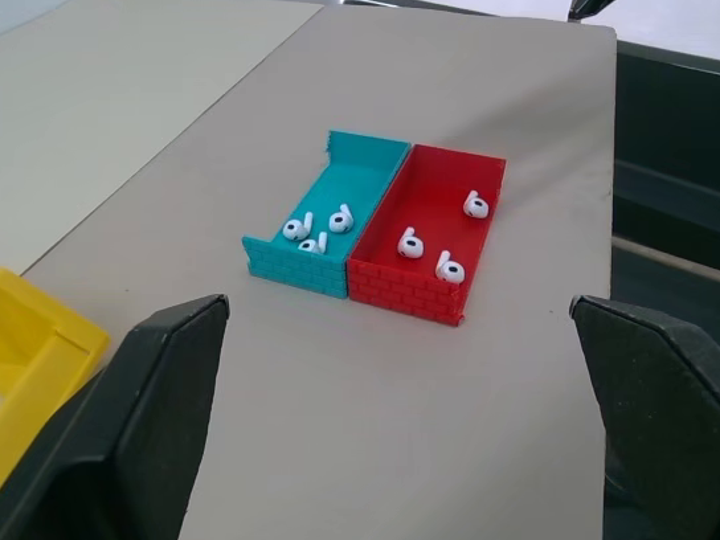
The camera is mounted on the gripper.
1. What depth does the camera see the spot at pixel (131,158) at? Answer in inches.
18.4 inches
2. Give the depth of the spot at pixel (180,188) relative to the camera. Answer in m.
0.430 metres
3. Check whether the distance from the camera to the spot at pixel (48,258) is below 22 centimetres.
no
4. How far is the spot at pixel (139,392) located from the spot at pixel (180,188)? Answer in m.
0.394 metres
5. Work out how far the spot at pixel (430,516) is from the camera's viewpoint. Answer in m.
0.235 metres
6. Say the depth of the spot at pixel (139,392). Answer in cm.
6.5 centimetres
